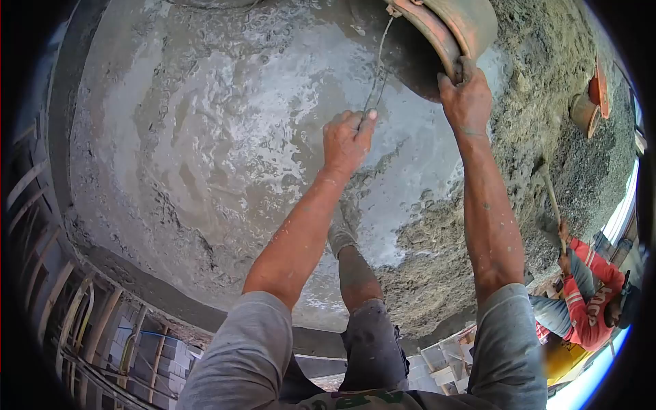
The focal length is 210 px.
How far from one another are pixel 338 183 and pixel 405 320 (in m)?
0.989

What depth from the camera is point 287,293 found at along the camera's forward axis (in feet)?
0.896

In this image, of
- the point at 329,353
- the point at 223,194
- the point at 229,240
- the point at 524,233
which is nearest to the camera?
the point at 223,194

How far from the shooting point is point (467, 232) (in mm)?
253

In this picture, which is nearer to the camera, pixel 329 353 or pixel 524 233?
pixel 329 353

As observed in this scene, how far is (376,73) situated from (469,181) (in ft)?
1.117

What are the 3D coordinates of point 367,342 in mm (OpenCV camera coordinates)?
(75, 281, 357)

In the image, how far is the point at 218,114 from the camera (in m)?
0.451

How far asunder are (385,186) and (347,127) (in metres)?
0.301

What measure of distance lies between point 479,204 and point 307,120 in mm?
415

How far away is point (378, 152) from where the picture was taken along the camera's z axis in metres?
0.537

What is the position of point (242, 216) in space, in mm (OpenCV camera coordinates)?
(-273, 38, 613)

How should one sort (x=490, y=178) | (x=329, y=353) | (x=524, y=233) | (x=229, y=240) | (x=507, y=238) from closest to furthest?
1. (x=507, y=238)
2. (x=490, y=178)
3. (x=229, y=240)
4. (x=329, y=353)
5. (x=524, y=233)

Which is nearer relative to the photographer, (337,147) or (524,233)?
(337,147)

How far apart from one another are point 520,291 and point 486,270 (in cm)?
6.3

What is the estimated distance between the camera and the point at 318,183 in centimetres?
32.6

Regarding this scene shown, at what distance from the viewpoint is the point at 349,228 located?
643mm

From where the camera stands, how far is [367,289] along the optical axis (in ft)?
1.536

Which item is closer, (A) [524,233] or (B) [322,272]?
(B) [322,272]

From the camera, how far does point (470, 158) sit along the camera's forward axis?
0.764ft

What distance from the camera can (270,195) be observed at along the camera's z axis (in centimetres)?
58.4

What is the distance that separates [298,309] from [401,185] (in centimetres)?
67.7

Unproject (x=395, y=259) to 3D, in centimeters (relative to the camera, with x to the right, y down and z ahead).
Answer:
(23.7, 19.9, 72.6)
